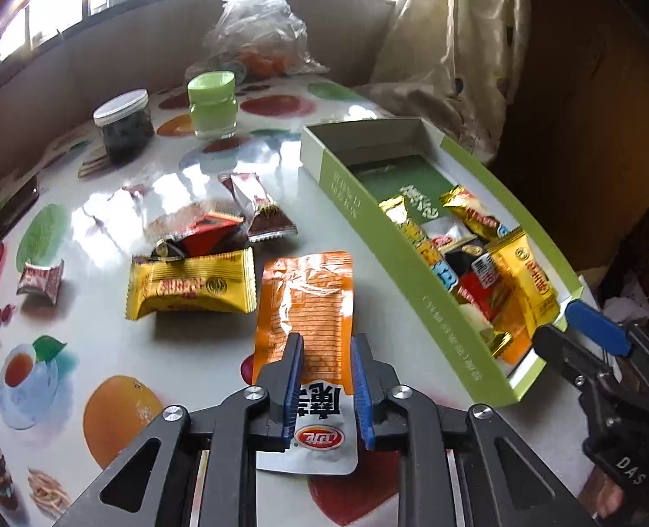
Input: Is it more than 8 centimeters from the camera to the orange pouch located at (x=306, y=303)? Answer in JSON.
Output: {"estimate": true}
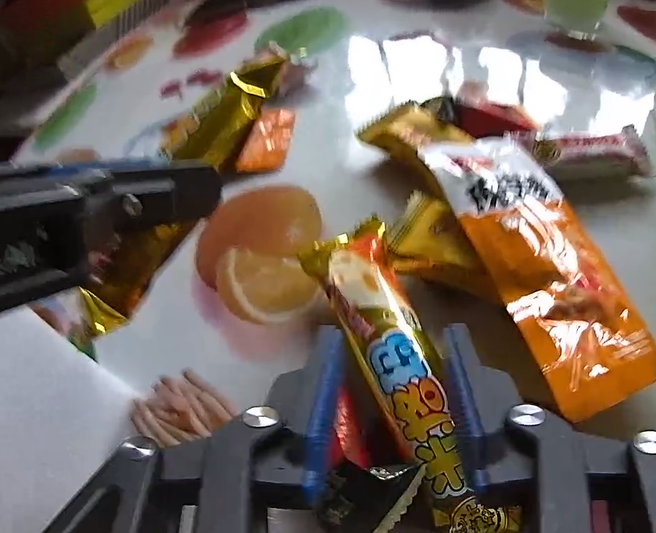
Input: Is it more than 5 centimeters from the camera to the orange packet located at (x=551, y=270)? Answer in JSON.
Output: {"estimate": true}
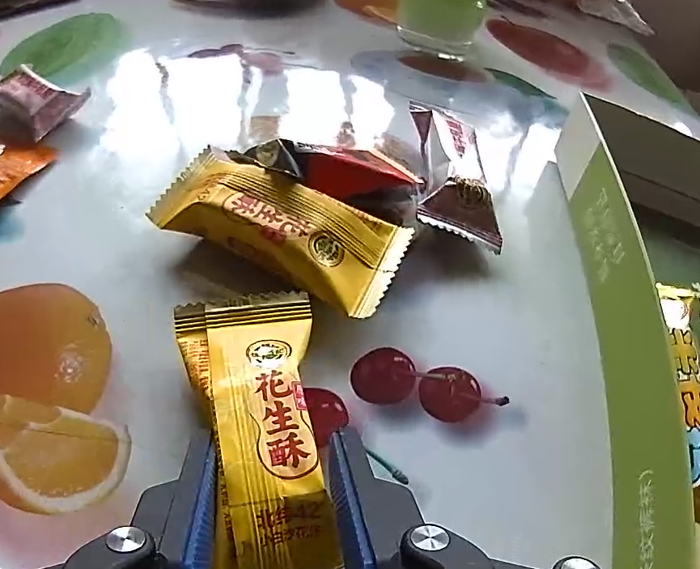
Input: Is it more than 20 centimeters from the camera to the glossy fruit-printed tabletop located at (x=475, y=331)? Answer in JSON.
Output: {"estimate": false}
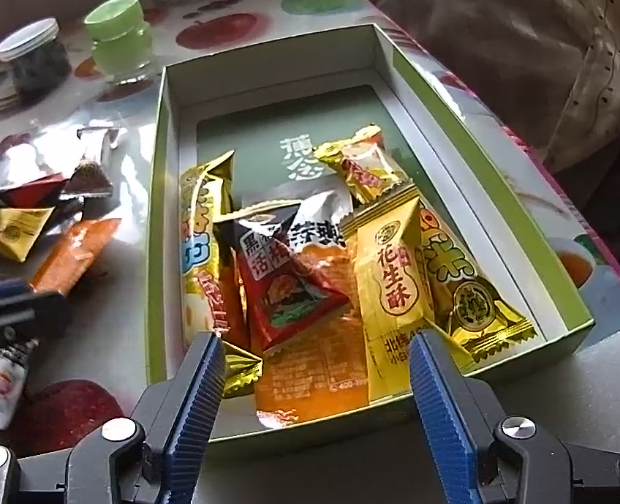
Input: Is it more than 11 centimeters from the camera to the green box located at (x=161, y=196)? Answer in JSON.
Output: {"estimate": true}
